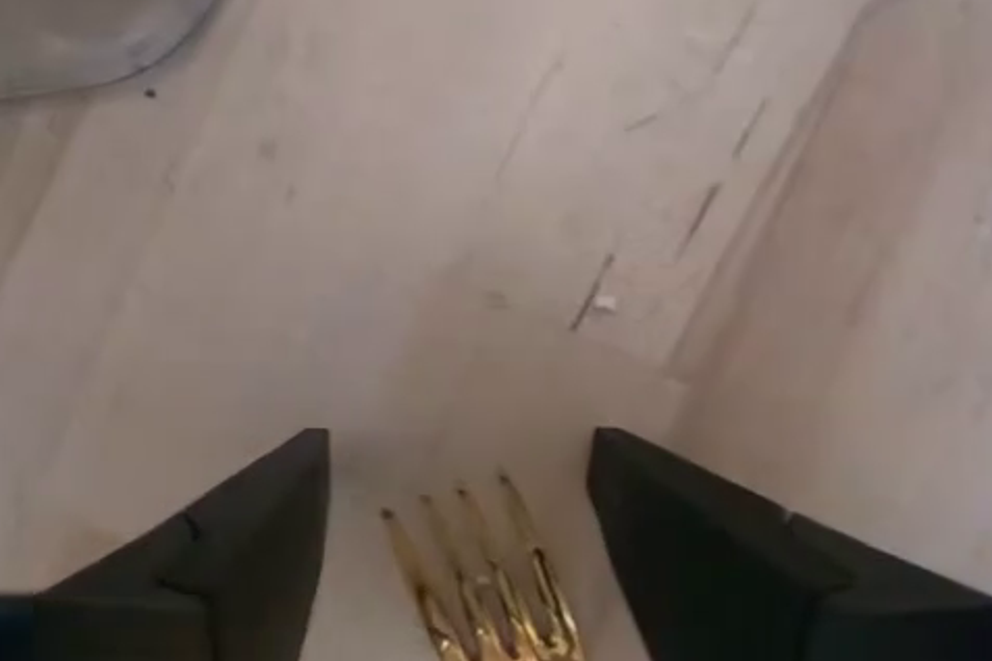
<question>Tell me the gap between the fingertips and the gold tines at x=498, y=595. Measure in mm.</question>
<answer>The separation between the fingertips and the gold tines at x=498, y=595 measures 21 millimeters.</answer>
